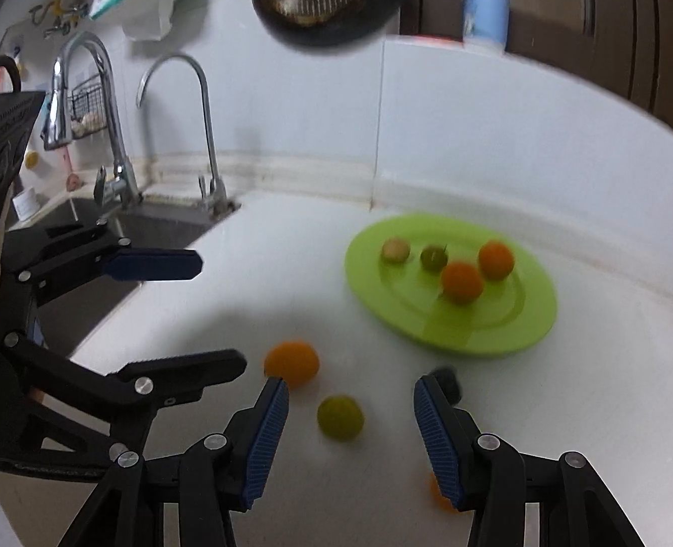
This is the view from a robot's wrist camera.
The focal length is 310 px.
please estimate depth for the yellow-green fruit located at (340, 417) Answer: 16.6 centimetres
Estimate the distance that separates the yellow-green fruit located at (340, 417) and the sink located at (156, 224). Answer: 45.7 centimetres
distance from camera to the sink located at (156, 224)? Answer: 45.8 centimetres
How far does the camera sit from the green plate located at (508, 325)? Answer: 23.5 centimetres
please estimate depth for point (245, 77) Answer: 40.8 centimetres
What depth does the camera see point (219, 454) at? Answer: 6.5 centimetres
